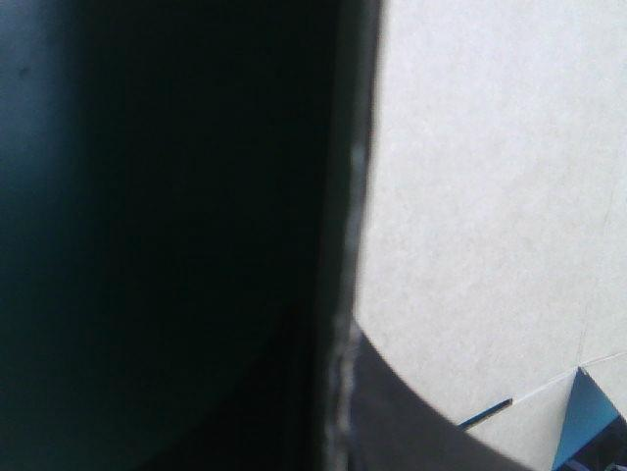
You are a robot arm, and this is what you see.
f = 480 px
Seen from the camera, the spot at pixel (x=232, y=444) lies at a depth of 2.5 inches.
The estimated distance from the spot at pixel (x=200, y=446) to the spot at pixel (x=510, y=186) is 6.4 inches.
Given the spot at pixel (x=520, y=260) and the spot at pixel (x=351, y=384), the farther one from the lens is the spot at pixel (x=520, y=260).
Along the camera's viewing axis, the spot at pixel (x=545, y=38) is 7.1 inches out.
